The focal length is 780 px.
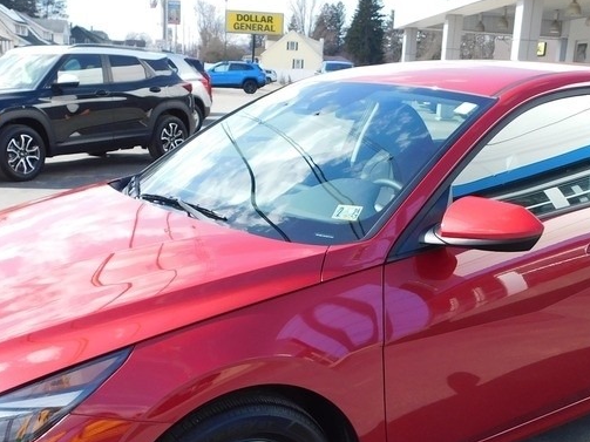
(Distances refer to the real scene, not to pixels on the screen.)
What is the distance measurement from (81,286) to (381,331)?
933 mm

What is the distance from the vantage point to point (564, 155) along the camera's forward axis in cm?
312

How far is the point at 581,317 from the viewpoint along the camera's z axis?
9.76 ft

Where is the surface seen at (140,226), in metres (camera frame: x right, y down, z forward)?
(-0.56, 0.03, 2.89)

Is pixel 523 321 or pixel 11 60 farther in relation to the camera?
pixel 11 60

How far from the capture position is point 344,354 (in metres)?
2.36

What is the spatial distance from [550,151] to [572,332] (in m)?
0.71

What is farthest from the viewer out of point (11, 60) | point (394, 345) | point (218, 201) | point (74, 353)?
point (11, 60)

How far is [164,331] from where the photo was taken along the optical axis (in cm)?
212

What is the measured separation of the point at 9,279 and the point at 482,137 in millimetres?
1684

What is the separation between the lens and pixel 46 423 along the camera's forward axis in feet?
6.31

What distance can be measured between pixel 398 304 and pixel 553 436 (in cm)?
157

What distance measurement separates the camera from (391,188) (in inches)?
107

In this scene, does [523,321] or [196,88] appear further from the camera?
[196,88]

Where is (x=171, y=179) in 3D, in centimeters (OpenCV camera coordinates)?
(-53, -17, 342)

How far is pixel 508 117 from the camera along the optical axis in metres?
2.95

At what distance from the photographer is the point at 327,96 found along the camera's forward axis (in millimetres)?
3511

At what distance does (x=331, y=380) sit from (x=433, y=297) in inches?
18.8

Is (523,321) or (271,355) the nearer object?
(271,355)

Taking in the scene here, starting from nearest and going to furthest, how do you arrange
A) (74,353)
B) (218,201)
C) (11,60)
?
(74,353) < (218,201) < (11,60)

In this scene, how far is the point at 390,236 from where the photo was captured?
100 inches

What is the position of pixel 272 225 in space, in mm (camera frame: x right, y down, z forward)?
(-76, 19, 2717)

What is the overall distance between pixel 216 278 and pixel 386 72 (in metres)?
1.67
